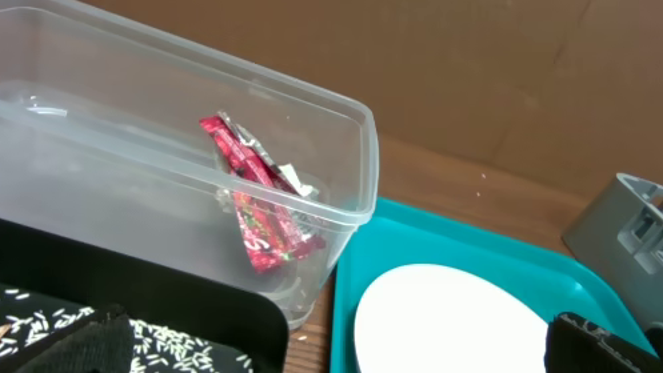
- the red wrapper near (x=276, y=241) separation from fingertips: 16 centimeters.
